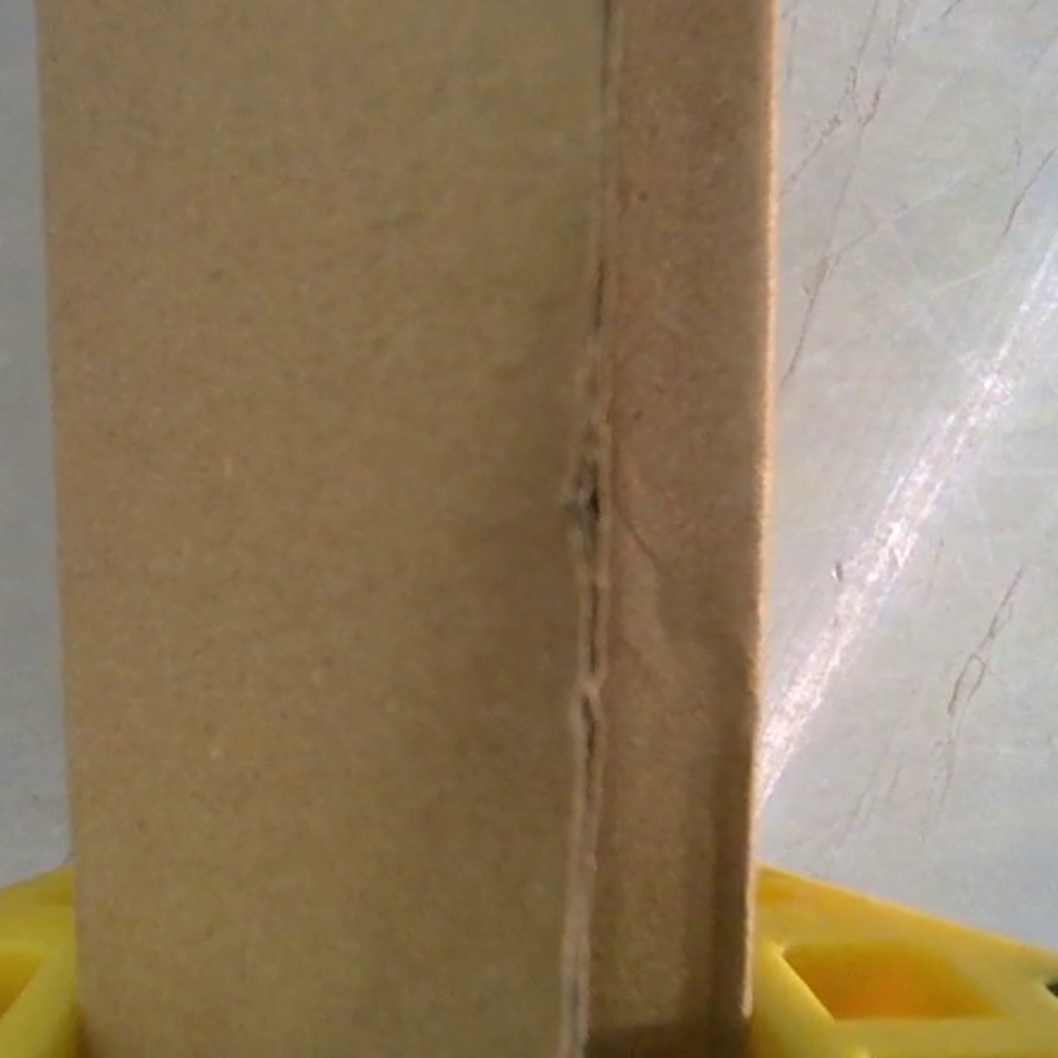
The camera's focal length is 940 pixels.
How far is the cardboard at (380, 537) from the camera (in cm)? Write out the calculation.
True size: about 4.7 cm
Edges: (60, 537), (755, 537)
Size in the image = 755 - 60 = 695 px
Distance from the camera = focal length * true size / size in the image = 940 * 4.7 / 695 = 6.4 cm
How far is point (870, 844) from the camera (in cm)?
20.0
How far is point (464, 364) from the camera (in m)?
0.060
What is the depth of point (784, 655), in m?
0.195
